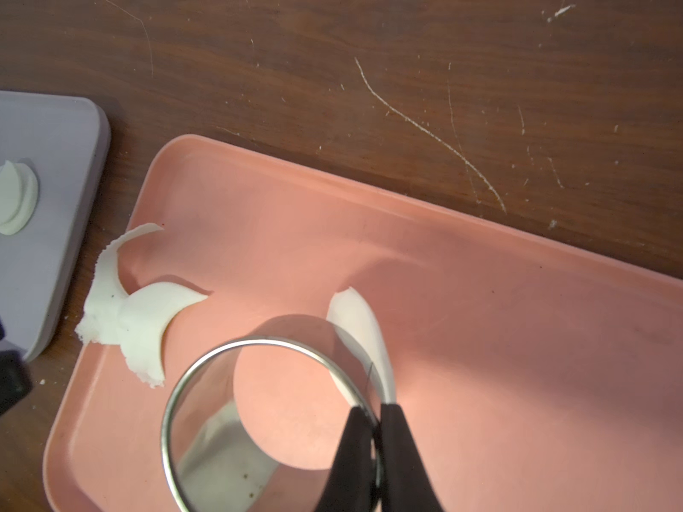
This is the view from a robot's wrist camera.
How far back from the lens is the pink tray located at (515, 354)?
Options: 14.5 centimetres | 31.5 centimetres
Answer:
14.5 centimetres
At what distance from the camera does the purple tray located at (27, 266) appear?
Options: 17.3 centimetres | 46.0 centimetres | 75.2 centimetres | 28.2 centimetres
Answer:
28.2 centimetres
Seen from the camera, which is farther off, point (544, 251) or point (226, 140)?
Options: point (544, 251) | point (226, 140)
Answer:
point (226, 140)
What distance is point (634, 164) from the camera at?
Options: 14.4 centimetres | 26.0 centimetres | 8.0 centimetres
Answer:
14.4 centimetres
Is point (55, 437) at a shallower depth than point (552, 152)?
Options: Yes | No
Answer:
No
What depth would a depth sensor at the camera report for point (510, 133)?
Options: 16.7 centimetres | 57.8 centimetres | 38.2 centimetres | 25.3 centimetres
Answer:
16.7 centimetres
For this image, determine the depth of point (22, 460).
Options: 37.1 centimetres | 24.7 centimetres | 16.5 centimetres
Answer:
24.7 centimetres
